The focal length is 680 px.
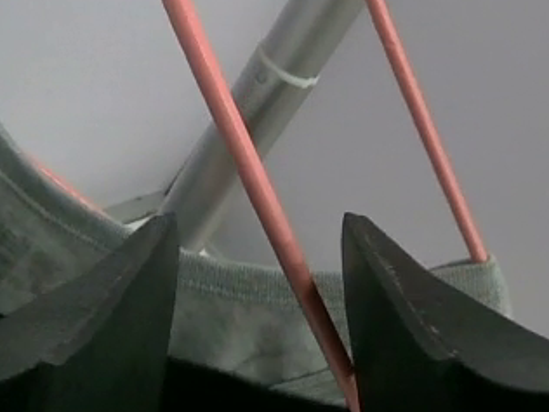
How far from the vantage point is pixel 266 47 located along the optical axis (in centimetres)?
20.6

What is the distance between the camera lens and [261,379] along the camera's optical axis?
0.235 meters

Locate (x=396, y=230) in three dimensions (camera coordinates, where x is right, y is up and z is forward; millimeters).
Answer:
(111, -21, 623)

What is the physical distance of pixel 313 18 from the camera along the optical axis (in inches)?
7.63

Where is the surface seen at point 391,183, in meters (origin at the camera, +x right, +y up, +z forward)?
(0.105, 0.021, 0.615)

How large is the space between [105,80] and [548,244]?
1.211 ft

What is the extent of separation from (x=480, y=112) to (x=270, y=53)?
15.37 inches

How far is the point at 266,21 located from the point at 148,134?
147 millimetres

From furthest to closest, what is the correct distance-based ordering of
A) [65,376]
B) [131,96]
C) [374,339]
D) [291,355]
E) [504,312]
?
[131,96]
[291,355]
[504,312]
[374,339]
[65,376]

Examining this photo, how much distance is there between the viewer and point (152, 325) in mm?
108

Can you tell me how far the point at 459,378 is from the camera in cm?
6.5

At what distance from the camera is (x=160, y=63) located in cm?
53.4

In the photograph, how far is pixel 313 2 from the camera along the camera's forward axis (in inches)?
7.51

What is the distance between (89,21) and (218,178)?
0.821ft

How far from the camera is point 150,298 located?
105 millimetres

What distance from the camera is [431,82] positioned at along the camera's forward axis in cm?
57.2

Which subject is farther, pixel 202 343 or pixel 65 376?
pixel 202 343

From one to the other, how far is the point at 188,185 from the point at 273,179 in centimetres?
44.9

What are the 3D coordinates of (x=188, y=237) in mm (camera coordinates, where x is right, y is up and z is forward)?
(-31, -11, 247)

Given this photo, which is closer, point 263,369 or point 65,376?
point 65,376

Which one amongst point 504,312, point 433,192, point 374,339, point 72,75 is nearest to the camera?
point 374,339

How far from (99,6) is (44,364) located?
0.396 meters

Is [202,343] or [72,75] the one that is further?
[72,75]
